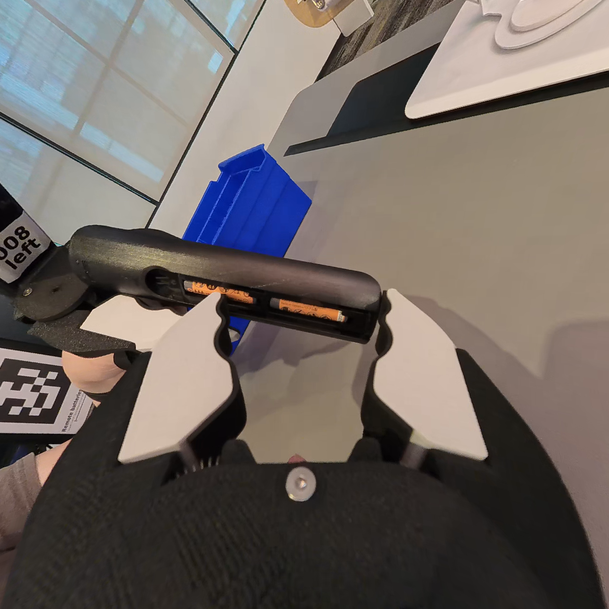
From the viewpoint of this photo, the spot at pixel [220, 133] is 2470 millimetres away.
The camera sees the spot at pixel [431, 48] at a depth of 310 millimetres.
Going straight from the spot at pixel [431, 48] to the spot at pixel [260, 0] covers 3191 millimetres.
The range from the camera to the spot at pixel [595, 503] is 111 millimetres.
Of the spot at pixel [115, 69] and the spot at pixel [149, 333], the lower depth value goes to the spot at pixel [149, 333].
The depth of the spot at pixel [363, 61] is 433 millimetres.
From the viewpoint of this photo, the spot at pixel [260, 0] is 2309 millimetres away.
